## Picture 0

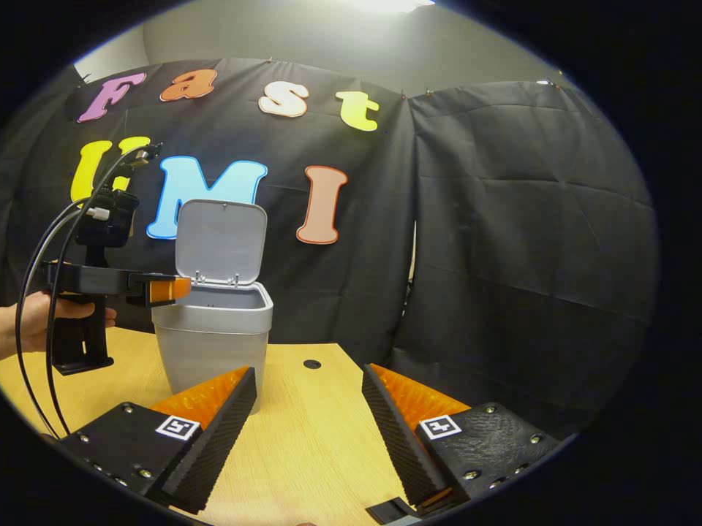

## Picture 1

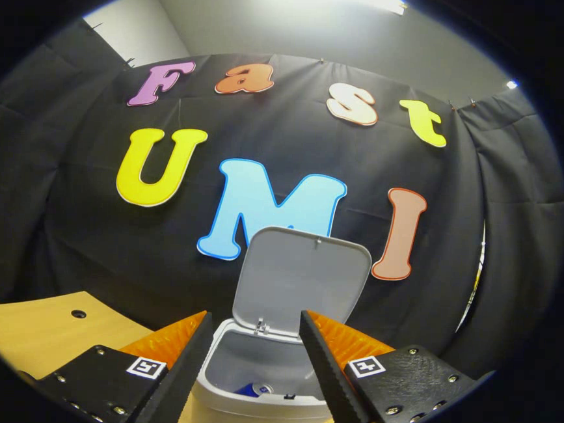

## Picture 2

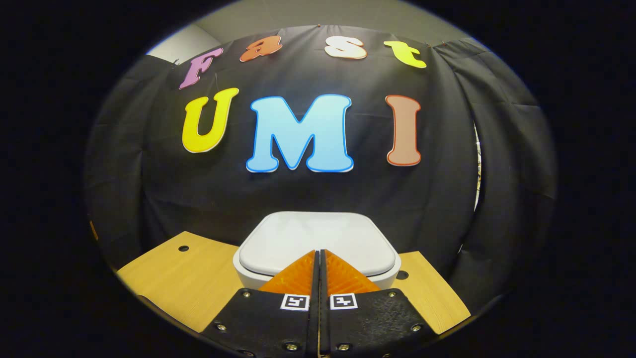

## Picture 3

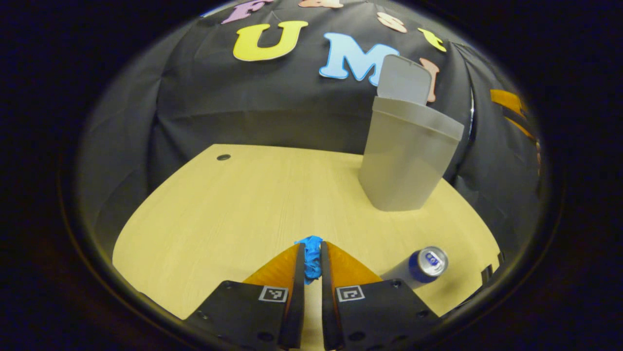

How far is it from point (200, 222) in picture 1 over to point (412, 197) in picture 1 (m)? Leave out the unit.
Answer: 0.619
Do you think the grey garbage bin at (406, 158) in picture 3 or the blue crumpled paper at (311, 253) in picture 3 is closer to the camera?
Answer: blue crumpled paper
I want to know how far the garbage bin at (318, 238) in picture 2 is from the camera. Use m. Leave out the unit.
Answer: 0.192
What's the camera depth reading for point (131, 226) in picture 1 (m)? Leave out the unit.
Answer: 0.503
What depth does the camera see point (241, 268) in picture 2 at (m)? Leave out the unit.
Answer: 0.126
